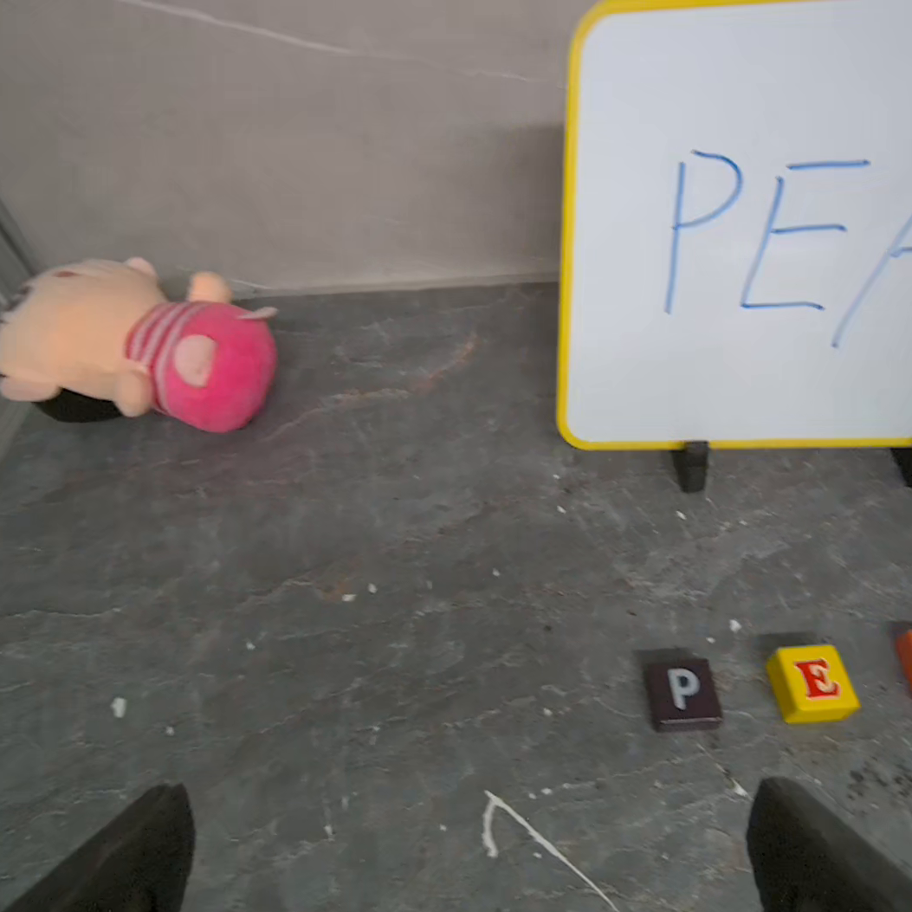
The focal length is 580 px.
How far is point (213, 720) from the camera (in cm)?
30.2
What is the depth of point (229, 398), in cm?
37.7
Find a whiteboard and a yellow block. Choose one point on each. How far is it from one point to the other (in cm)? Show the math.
Whiteboard: at (875, 192), depth ≈ 28.9 cm
Yellow block: at (805, 669), depth ≈ 28.0 cm
Offset across the image ≈ 22.3 cm
Depth offset = 28.9 - 28.0 = 0.9 cm
Distance = √(offset across the image² + depth offset²) = √(22.3² + 0.9²) = 22.3 cm
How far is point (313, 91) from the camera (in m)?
0.409
